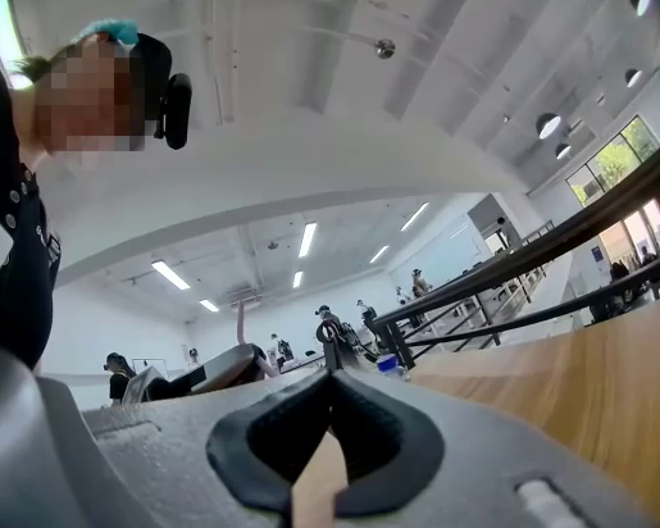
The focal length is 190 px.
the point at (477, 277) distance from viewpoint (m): 0.7
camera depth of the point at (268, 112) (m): 2.1
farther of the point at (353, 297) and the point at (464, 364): point at (353, 297)
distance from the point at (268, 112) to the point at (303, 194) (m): 1.5
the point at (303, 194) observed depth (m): 1.7
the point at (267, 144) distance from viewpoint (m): 1.8
